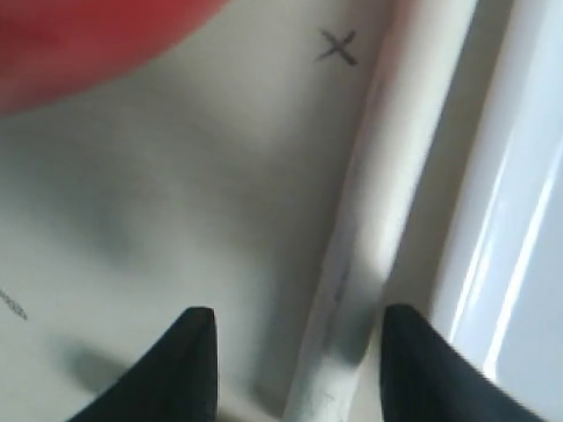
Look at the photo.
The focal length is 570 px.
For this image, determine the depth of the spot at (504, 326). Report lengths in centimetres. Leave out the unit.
13.1
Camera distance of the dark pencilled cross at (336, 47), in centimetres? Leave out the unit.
12.0
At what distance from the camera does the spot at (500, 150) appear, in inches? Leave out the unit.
4.4
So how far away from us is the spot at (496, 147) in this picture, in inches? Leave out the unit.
4.4
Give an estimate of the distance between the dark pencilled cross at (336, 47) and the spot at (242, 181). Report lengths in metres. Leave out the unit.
0.037
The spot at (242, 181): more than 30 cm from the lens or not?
No.
